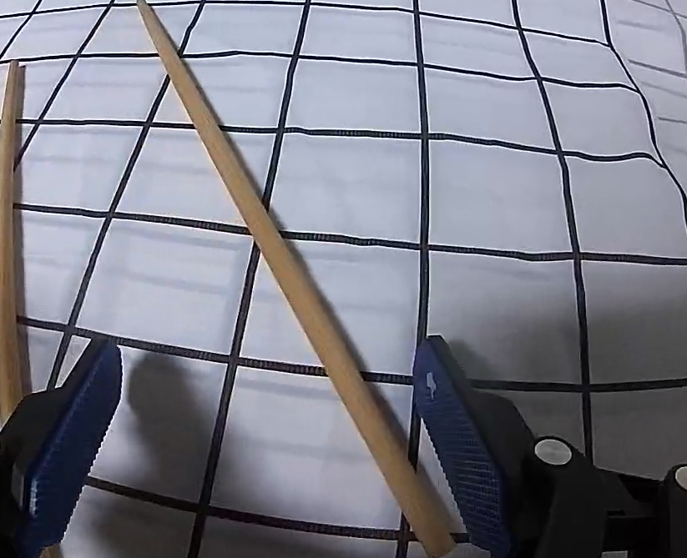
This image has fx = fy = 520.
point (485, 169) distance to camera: 6 inches
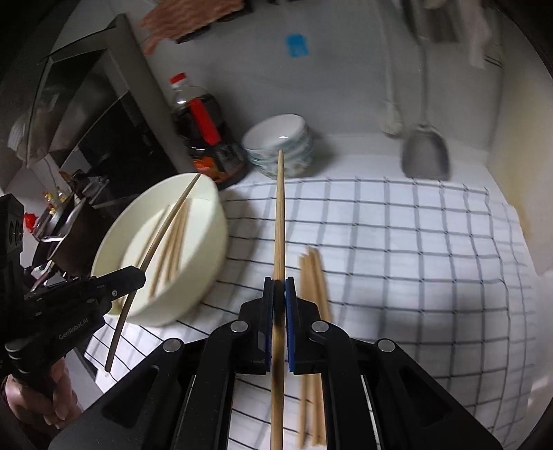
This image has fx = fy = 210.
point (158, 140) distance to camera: 15 inches
